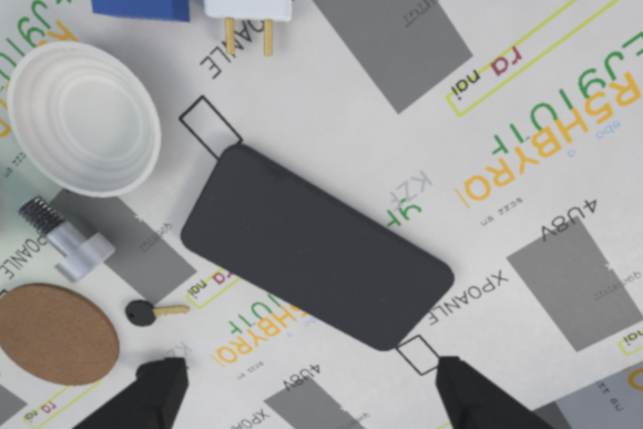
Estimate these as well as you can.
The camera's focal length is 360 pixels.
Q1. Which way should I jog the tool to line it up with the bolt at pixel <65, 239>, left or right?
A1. Left

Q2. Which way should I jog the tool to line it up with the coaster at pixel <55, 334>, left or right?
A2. Left

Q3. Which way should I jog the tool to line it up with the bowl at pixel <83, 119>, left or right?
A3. Left

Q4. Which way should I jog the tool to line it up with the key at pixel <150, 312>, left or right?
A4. Left

